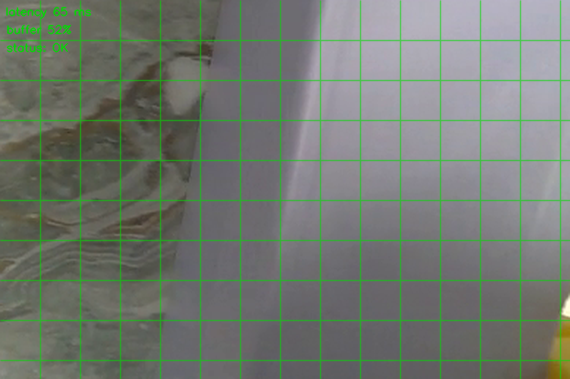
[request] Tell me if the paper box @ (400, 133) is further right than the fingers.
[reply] Yes.
